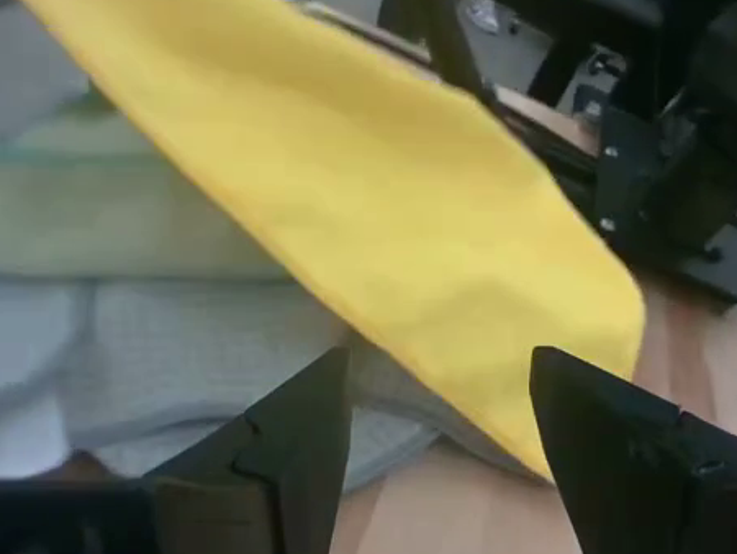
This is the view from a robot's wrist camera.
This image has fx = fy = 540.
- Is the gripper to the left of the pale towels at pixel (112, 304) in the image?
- no
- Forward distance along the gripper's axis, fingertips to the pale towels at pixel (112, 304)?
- 89 millimeters
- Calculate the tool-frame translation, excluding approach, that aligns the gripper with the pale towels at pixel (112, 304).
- 117 millimeters left, then 26 millimeters down
